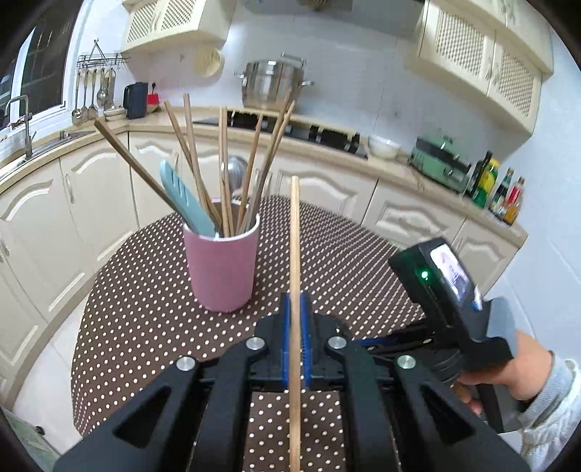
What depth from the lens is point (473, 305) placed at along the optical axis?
0.343ft

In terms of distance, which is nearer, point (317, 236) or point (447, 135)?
point (317, 236)

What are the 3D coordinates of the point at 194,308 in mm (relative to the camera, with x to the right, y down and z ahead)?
(-121, 82, 251)

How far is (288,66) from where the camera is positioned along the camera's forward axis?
75.3cm

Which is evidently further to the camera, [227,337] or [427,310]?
[227,337]

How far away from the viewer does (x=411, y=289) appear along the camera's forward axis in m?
0.128

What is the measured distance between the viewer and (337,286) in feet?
1.101

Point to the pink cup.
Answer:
[222,269]

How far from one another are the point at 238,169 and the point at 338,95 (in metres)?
1.126

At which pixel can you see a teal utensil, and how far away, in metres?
[187, 200], 0.173 metres

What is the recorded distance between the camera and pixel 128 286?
244 mm

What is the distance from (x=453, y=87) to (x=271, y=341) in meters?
1.383

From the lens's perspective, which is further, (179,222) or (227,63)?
(227,63)

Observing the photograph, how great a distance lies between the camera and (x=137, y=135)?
2.732 feet

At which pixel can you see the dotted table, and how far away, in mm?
[127, 291], 238 mm

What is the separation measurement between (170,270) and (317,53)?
1311 millimetres

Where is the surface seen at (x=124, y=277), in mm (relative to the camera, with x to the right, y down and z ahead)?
(-243, 51, 254)

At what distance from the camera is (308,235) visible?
434mm

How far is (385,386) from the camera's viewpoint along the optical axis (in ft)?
0.205

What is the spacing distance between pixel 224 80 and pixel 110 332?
1491mm
